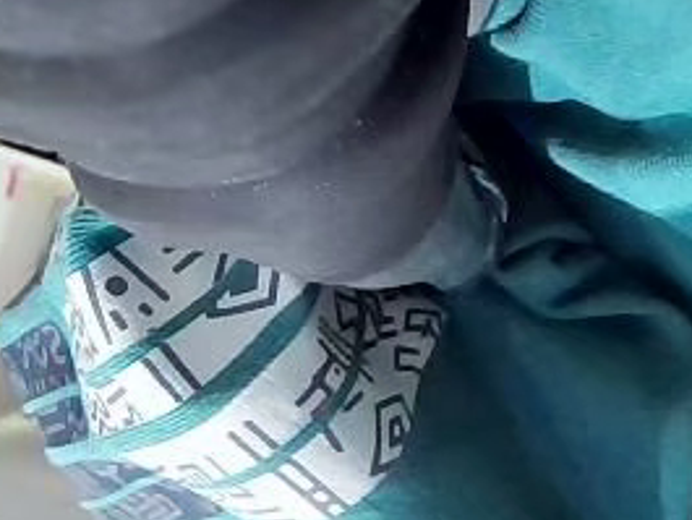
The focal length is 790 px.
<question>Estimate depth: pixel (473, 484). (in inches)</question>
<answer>Around 4.1 in.</answer>
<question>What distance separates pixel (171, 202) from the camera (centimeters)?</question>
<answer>Around 7.4 cm.</answer>
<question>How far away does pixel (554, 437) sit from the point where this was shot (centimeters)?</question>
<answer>Around 10.8 cm.</answer>
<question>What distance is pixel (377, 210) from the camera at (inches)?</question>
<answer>Around 3.0 in.</answer>
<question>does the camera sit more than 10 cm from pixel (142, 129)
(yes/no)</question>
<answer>No.</answer>
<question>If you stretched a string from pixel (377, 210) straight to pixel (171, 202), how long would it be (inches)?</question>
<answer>Around 0.7 in.</answer>
